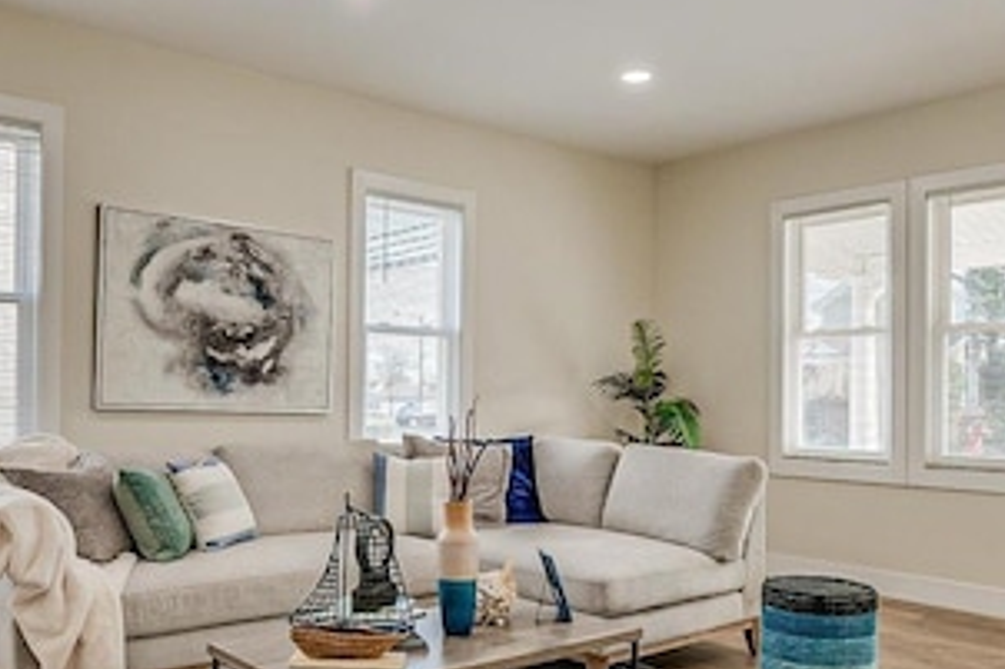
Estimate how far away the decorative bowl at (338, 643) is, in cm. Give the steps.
Opposite edges: (289, 638), (400, 643)
Physical size ~ 26.4 cm
Size in pixels = sqrt((400 - 289)**2 + (643 - 638)**2) = 111 px
Focal length ~ 960 px
Distance from the camera = focal length * physical size / size in pixels = 960 * 26.4 / 111 = 228.3 cm
